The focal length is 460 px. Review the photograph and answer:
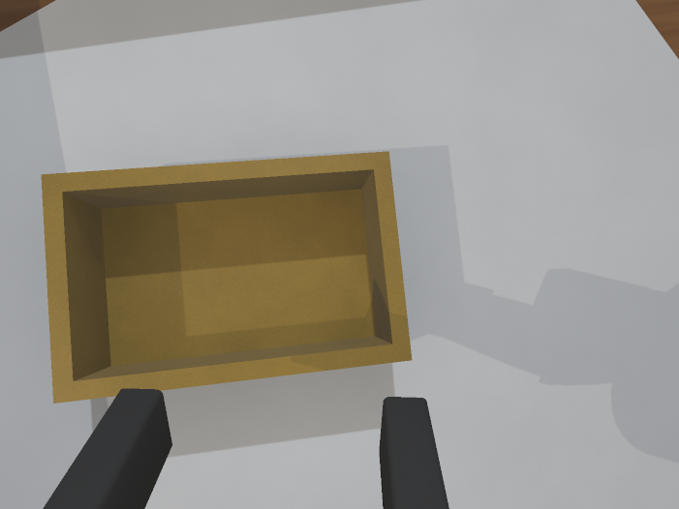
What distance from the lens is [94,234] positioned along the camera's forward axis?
176mm

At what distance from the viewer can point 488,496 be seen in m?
0.193

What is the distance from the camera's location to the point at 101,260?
18.0cm

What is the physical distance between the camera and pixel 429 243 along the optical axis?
0.656 ft

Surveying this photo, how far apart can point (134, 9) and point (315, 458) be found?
0.668 ft

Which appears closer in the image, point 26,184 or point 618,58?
point 26,184

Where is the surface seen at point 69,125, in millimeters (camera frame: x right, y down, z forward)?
(-111, -53, 189)

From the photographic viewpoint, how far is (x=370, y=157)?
16.5 cm

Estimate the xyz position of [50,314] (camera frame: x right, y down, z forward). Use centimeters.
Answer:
(-9.4, 2.0, 15.0)

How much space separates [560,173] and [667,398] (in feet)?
0.368

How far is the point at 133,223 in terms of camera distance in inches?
7.28

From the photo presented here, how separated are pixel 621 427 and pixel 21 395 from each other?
250mm

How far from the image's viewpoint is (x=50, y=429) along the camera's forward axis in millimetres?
178

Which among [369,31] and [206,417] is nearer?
[206,417]

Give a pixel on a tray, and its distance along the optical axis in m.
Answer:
(221,273), 0.187 m

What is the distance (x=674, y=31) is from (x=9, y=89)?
303mm

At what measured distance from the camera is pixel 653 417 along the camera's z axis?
20.4 centimetres
